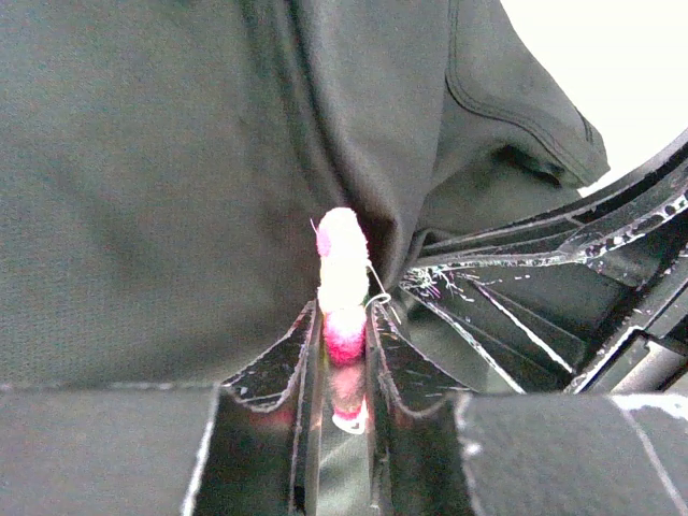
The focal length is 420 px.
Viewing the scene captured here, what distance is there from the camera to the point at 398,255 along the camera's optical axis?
16.7 centimetres

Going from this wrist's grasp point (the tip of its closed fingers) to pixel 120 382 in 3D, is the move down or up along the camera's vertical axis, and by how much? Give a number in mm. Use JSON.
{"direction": "down", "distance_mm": 22}

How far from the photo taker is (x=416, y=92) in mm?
175

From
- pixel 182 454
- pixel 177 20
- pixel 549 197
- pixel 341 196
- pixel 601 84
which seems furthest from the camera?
pixel 601 84

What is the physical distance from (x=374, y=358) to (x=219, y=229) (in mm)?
79

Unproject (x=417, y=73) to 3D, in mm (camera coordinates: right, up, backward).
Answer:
(28, 77, -173)

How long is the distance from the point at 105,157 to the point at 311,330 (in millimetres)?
81

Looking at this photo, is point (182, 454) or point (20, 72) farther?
point (20, 72)

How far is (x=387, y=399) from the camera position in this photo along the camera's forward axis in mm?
73

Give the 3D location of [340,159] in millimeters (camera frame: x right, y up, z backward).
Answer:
(-4, 39, -161)

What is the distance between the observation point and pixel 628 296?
4.84 inches

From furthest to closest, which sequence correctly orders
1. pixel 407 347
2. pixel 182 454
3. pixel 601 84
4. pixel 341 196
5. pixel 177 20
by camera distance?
pixel 601 84, pixel 341 196, pixel 177 20, pixel 407 347, pixel 182 454

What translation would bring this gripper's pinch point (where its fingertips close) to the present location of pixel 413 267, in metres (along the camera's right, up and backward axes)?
(0.028, 0.016, -0.029)

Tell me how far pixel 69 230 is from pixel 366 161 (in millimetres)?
102

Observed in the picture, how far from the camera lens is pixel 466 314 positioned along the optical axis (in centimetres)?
17.0

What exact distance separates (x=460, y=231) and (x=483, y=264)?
0.159ft

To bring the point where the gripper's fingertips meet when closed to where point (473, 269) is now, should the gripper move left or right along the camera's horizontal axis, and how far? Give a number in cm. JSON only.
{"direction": "right", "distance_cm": 4.8}

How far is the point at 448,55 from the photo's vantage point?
0.182m

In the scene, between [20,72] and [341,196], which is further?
[341,196]

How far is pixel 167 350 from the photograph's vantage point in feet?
0.472

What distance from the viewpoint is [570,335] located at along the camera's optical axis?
5.73 inches

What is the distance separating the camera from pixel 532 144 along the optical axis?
21.0 cm

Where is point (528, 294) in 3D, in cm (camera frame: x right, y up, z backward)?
(6.3, -1.2, -14.9)

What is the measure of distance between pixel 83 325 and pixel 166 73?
8.3cm

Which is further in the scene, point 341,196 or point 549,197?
point 549,197

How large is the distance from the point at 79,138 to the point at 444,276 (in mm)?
132

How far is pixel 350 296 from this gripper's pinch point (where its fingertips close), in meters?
0.029
